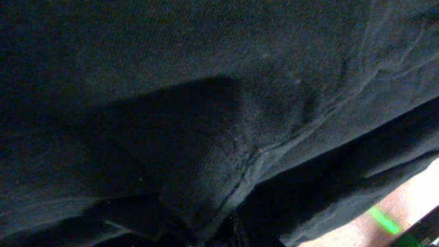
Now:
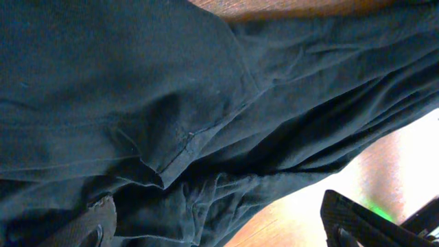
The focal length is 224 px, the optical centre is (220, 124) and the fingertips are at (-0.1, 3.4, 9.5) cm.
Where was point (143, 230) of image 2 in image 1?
out of view
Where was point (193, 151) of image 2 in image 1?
[251, 181]
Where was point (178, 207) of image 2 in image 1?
out of view
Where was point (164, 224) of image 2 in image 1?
out of view
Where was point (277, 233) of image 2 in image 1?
out of view
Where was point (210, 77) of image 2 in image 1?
[298, 54]
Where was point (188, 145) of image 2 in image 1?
[248, 172]
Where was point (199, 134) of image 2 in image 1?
[267, 153]
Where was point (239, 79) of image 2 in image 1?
[341, 63]
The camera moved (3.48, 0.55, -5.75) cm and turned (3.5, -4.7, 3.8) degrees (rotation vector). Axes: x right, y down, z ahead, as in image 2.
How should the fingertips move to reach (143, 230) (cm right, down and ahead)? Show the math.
In image 1: out of view, so can't triangulate
Estimated depth ~ 14.0 cm
Right of the camera ~ -4.9 cm
Down from the camera ~ 6.8 cm
From the fingertips = (right, down, depth) - fingertips = (-4.9, 6.8, 14.0) - (-0.1, 3.4, 9.5) = (-4.8, 3.4, 4.5) cm
Is that point where the fingertips would close? no
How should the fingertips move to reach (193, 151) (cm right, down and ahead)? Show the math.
In image 1: (251, 181)
Lens distortion: small
Corrected for the turn = (251, 181) rotated by (-3.5, 4.7, -3.8) degrees = (275, 194)
Disparity in x = 275 - 193 = 82 px
Pixels from centre = 275 - 220 = 55 px
Depth = (focal length * move right - pixels from centre * move ahead) / disparity = (224 * 3.48 - 55 * (-5.75)) / 82 = (779.52 - (-316.25)) / 82 = 1095.77 / 82 = 13.4 cm
Right of the camera = (x - centre x) * depth / focal length = (193 - 220) * 13.4 / 224 = -1.6 cm
Down from the camera = (y - centre y) * depth / focal length = (151 - 124) * 13.4 / 224 = 1.6 cm
From the fingertips = (right, down, depth) - fingertips = (-1.6, 1.6, 13.4) - (-0.1, 3.4, 9.5) = (-1.5, -1.8, 3.9) cm
Is that point where the fingertips would close? no
